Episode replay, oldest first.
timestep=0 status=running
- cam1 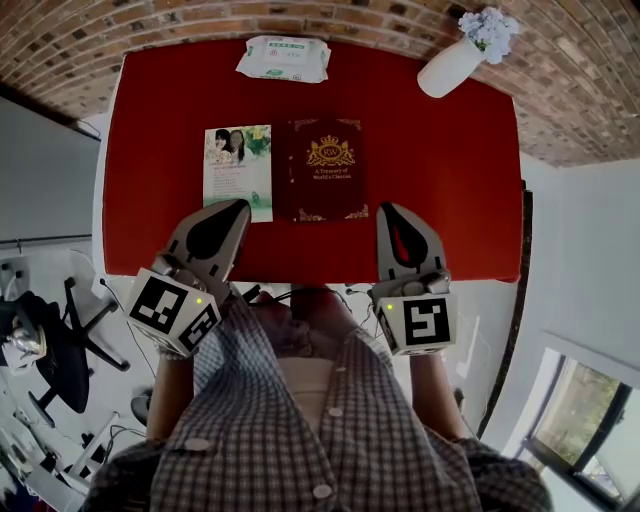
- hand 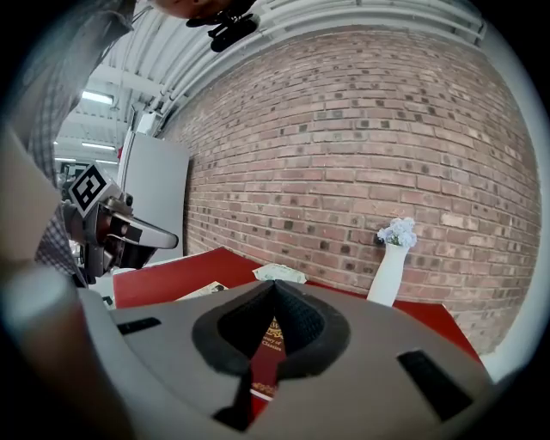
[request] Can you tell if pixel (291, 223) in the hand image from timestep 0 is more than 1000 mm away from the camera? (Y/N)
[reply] N
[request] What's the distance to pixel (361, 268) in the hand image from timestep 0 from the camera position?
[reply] Approx. 436 mm
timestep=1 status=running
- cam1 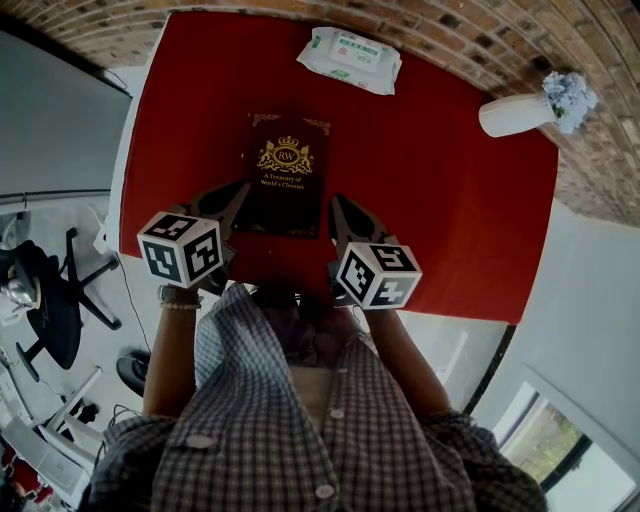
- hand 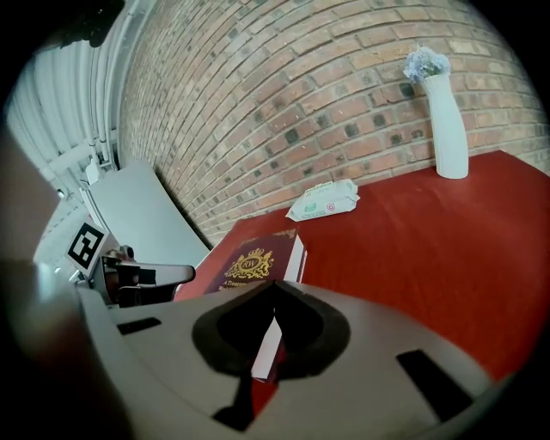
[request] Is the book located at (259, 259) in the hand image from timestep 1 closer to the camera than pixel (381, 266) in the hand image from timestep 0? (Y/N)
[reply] Y
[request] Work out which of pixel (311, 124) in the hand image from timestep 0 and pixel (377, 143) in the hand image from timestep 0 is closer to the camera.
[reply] Pixel (377, 143) in the hand image from timestep 0
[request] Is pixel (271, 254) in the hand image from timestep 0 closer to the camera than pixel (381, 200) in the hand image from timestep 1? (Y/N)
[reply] N
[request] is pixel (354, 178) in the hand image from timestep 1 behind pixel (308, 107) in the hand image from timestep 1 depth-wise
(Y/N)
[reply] Y
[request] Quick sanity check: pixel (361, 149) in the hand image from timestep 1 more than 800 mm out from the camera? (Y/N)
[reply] N
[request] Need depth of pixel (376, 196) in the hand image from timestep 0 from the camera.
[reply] Approx. 407 mm
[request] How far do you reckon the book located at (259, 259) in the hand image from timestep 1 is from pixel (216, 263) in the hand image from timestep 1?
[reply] Approx. 279 mm
